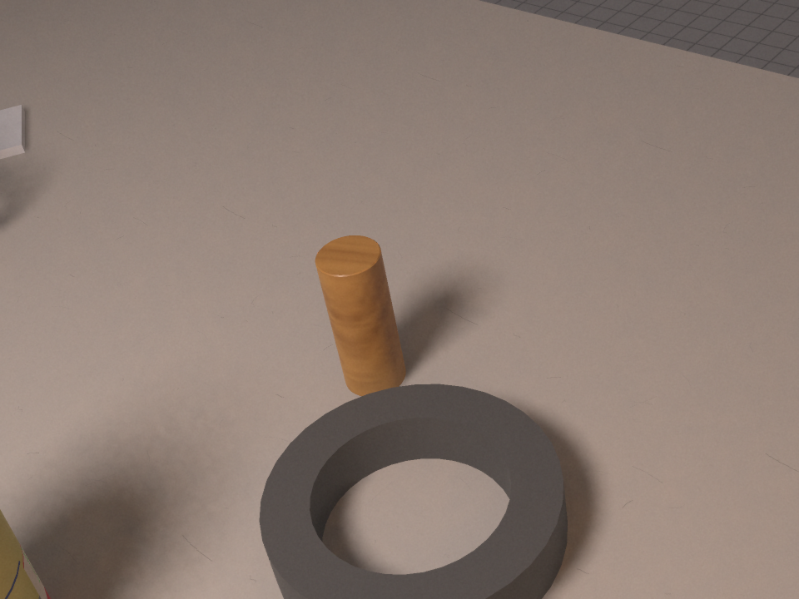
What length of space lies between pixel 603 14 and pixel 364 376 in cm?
166.7

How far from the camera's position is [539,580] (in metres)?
0.413

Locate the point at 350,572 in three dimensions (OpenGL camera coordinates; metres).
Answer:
(-0.017, -0.096, -0.412)

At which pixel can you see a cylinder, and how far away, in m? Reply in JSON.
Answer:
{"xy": [361, 314], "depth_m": 0.483}

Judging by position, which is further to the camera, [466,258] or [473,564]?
[466,258]

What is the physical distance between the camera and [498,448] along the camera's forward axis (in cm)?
44.6

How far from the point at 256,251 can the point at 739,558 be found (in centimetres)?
29.9

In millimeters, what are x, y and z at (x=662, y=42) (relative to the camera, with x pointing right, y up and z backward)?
(434, 424, -1933)

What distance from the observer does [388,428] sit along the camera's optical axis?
46.8 cm

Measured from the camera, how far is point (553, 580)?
0.425 meters

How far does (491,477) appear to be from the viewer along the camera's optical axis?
0.467 meters

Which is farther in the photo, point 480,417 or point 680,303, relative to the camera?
point 680,303

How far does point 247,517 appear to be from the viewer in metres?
0.471

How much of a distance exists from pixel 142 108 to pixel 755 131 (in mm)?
379

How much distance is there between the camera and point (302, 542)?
426 mm

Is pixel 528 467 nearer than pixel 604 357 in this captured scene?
Yes

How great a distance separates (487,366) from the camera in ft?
1.699
